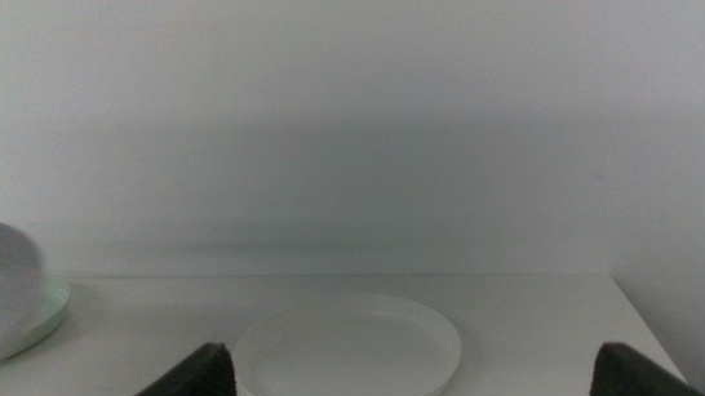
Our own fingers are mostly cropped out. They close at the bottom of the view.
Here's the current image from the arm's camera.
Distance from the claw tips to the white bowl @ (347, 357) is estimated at 38.8 cm.
